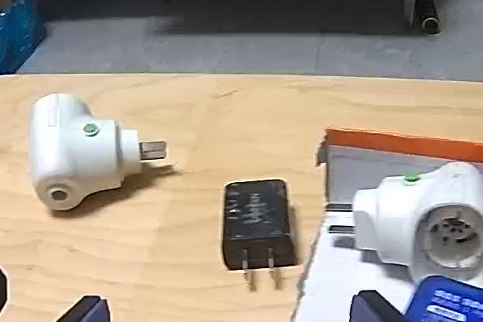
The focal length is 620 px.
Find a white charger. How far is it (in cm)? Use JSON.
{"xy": [83, 155], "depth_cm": 32.4}
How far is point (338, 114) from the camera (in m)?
0.389
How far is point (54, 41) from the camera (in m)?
1.378
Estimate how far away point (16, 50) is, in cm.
129.0
